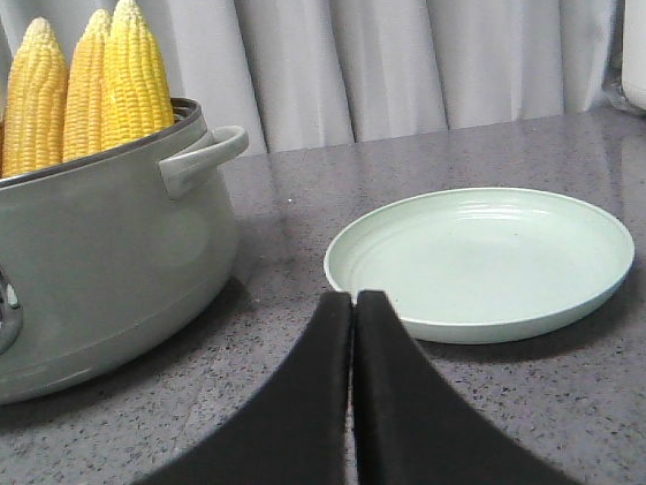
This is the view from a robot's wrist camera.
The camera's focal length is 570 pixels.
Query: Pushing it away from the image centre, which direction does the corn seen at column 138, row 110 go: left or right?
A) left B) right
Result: A
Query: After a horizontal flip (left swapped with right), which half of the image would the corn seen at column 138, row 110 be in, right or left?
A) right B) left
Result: A
